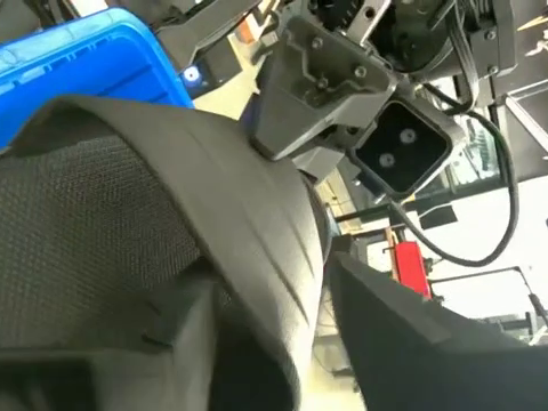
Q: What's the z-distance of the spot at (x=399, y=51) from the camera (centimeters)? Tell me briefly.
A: About 20.0 cm from the camera.
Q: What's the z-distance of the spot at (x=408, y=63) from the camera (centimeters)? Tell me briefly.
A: About 20.1 cm from the camera.
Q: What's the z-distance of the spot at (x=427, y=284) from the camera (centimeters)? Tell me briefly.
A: About 346.1 cm from the camera.
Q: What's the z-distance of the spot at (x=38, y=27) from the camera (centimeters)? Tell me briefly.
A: About 45.4 cm from the camera.
